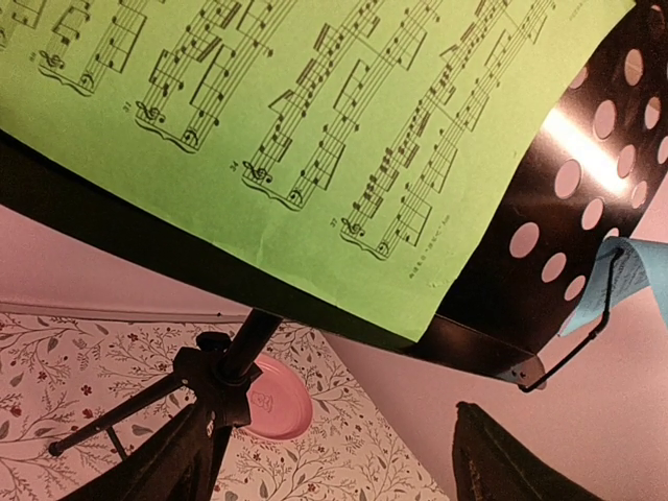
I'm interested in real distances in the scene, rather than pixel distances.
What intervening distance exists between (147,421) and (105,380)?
90mm

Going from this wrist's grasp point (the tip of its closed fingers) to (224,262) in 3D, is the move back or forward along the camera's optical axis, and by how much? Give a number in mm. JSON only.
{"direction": "forward", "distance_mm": 20}

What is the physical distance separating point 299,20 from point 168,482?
5.22 inches

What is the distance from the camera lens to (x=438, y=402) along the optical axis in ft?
2.395

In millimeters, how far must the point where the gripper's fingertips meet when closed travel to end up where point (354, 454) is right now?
628

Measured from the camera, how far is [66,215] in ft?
0.275

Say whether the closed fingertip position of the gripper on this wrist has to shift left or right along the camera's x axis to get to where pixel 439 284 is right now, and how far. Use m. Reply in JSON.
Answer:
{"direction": "right", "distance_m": 0.046}

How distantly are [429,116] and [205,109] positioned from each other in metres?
0.077

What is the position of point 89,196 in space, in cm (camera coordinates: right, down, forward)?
(-7.6, -1.5, 9.3)

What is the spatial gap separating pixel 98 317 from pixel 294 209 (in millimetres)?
578

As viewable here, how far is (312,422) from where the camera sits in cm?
62.8

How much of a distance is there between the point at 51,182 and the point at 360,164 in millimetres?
103

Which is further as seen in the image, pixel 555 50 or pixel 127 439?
pixel 127 439

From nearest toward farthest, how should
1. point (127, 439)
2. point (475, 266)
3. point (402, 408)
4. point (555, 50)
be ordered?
point (555, 50), point (475, 266), point (127, 439), point (402, 408)

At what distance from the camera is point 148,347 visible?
546 mm

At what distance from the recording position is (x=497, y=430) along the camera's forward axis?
2.87 inches

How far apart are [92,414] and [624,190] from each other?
626 millimetres

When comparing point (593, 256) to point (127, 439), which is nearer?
point (593, 256)

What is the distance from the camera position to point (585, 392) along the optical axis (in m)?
0.537

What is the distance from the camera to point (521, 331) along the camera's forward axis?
216mm

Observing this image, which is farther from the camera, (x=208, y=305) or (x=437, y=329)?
(x=208, y=305)

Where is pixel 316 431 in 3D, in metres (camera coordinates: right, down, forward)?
(-0.027, 0.353, 0.613)

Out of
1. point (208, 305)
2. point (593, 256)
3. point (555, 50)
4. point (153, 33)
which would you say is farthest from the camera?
point (208, 305)

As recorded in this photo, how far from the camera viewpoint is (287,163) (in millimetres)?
112

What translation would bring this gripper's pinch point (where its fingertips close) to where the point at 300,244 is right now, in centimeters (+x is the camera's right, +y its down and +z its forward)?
(-1.1, -5.2, 2.9)

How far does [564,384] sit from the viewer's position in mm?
568

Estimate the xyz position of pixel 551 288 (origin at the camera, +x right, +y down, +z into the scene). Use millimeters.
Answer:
(145, 28, 201)
